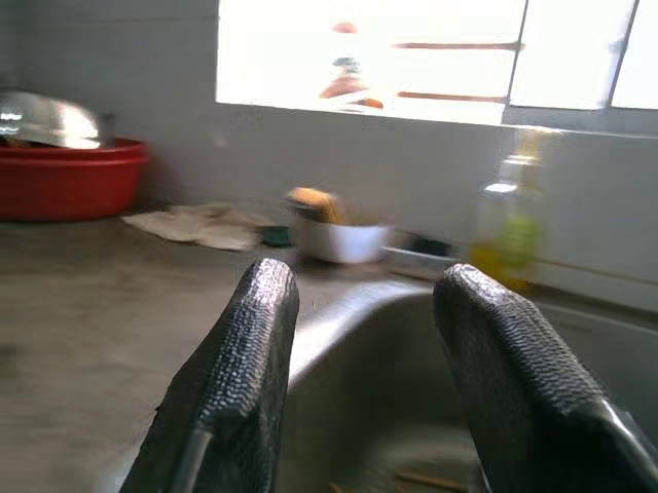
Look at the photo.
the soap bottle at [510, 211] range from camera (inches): 18
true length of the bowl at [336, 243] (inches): 5
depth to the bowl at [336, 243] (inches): 20
